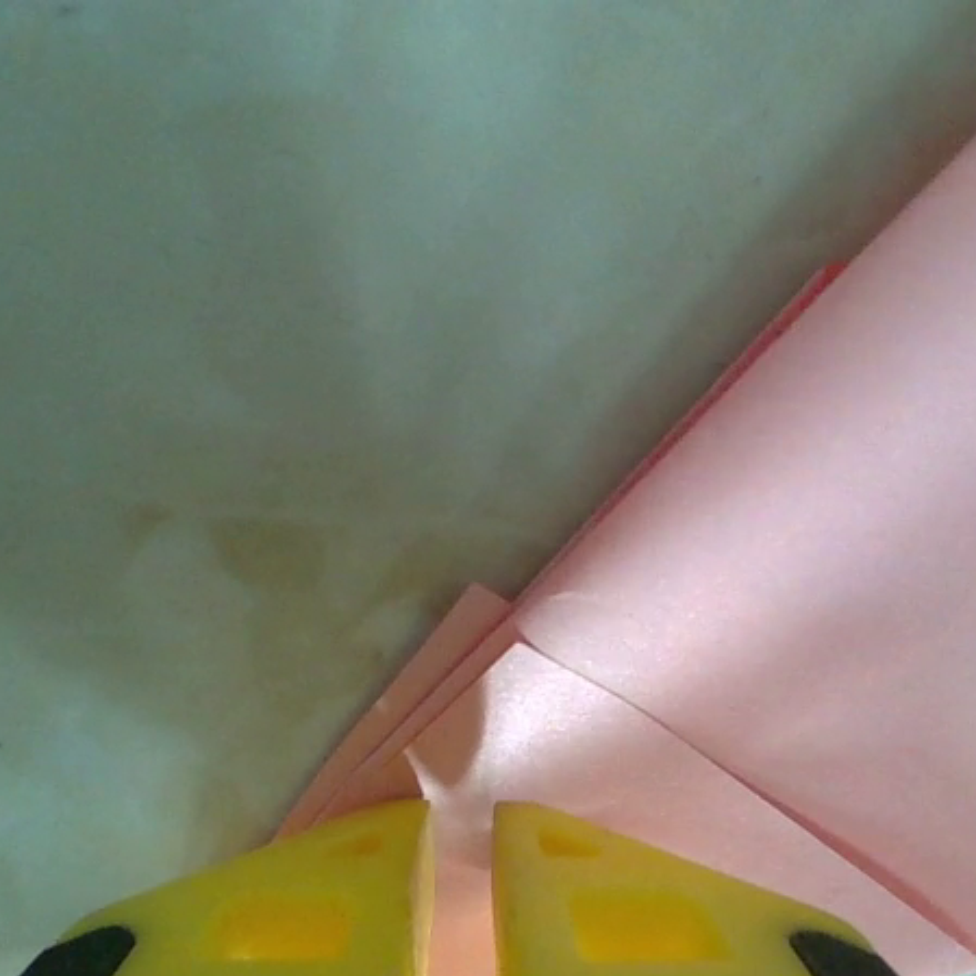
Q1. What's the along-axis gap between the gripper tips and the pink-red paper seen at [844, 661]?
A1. ~0.014 meters

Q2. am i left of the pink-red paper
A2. yes

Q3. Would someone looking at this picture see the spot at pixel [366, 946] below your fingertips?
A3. yes

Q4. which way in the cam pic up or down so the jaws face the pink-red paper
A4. up

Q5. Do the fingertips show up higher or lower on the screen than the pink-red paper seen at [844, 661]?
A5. lower

